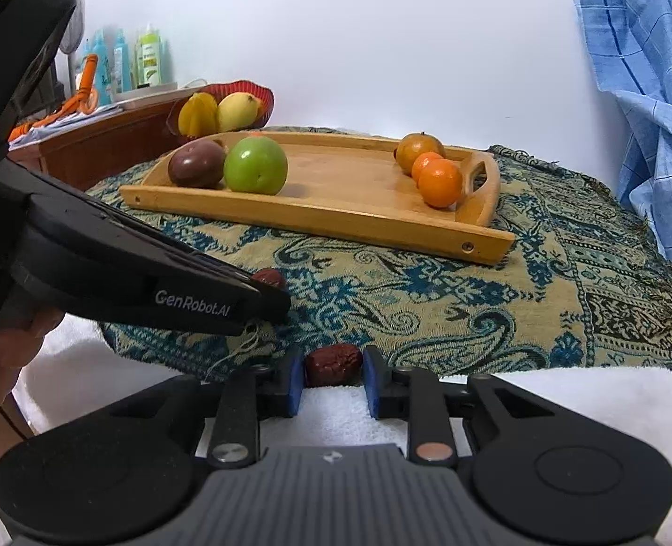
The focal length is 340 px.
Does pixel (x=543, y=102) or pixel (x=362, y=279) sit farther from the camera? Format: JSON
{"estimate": "pixel (x=543, y=102)"}
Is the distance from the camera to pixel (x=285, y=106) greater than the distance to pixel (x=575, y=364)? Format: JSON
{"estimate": true}
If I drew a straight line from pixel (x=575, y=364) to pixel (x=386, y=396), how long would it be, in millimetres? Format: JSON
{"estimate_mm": 141}
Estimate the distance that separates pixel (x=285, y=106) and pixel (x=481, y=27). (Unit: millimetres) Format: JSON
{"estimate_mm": 501}
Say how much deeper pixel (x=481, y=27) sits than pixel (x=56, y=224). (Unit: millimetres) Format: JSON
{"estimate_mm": 486}
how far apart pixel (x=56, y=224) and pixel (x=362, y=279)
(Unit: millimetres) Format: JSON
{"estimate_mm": 190}
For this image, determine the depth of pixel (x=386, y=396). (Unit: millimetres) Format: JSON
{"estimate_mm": 98}
